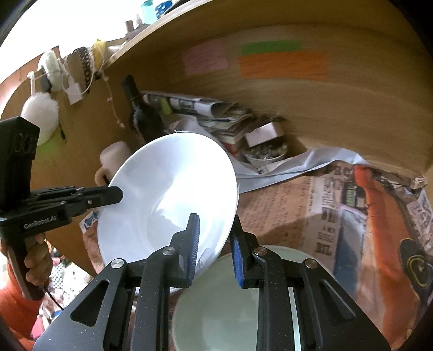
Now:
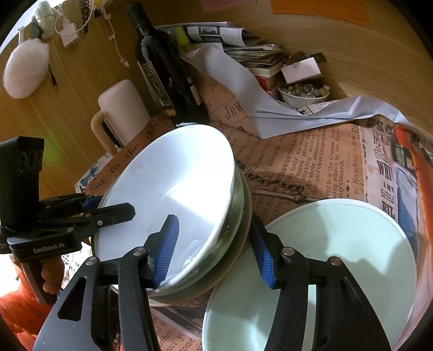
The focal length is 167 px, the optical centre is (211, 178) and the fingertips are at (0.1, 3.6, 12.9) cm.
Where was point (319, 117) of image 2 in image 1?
[275, 174]
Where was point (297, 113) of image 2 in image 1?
[255, 173]
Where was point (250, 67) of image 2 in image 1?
[218, 135]
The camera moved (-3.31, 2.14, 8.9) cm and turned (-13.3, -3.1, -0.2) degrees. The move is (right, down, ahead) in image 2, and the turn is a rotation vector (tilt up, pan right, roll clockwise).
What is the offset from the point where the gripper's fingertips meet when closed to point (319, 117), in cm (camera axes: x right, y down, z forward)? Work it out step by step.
In image 1: (275, 174)
Lens distortion: too large to triangulate
Depth ≈ 23.0 cm
Right of the camera ≈ 18.6 cm
Down from the camera ≈ -10.5 cm
Offset = (right, down, depth) − fingertips = (18.6, -10.5, 23.0) − (0.1, 3.6, 12.9) = (18.5, -14.1, 10.1) cm
Between the fingers? no
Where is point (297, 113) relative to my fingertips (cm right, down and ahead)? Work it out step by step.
In image 1: (255, 173)
Lens distortion: too large to triangulate
Depth ≈ 24.2 cm
Right of the camera ≈ 14.5 cm
Down from the camera ≈ -11.1 cm
Offset = (right, down, depth) − fingertips = (14.5, -11.1, 24.2) − (0.1, 3.6, 12.9) = (14.4, -14.7, 11.3) cm
Between the fingers? no
